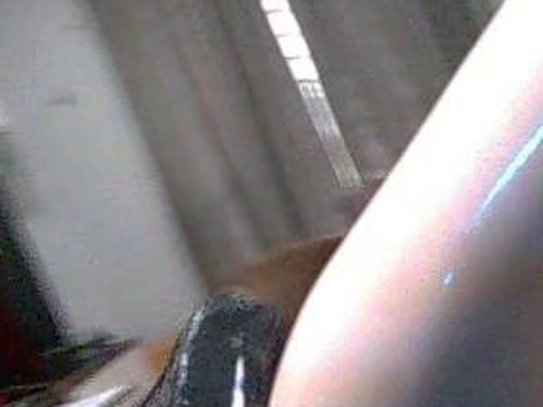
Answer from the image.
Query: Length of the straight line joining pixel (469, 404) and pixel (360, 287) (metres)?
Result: Around 0.012 metres.
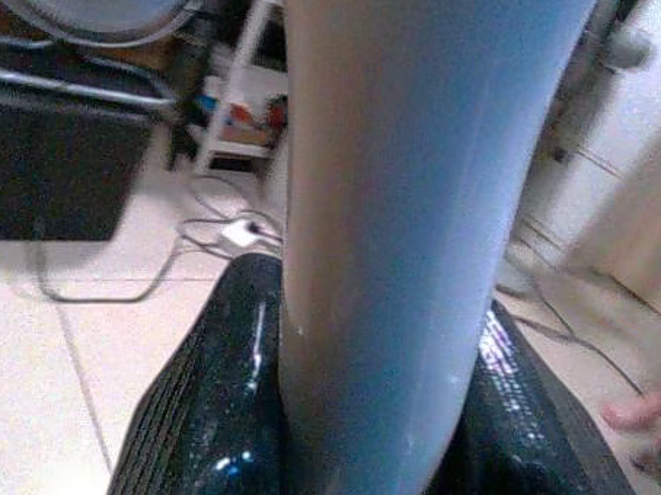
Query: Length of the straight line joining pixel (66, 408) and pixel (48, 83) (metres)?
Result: Around 0.530 metres.
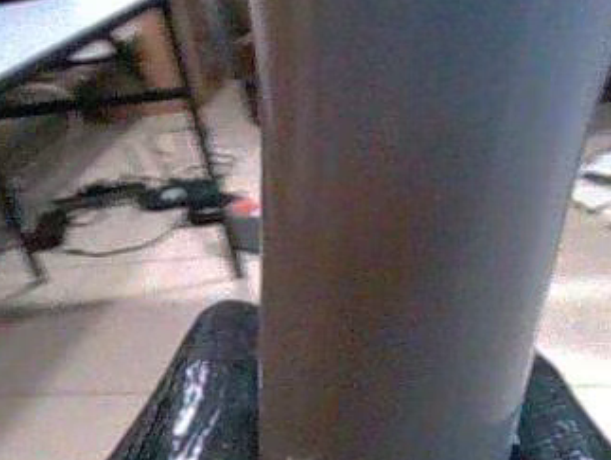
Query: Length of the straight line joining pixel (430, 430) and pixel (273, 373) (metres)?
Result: Around 0.012 metres.
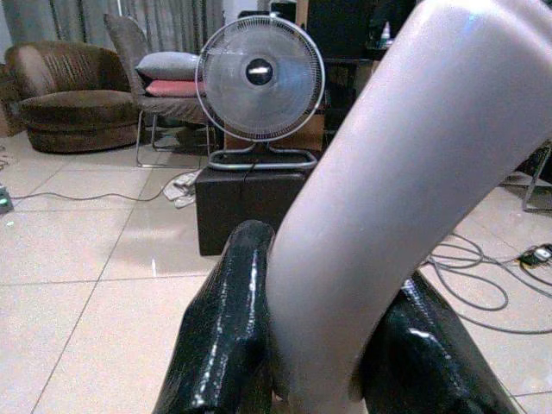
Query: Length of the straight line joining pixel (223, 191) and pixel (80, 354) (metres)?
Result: Around 0.555 metres.
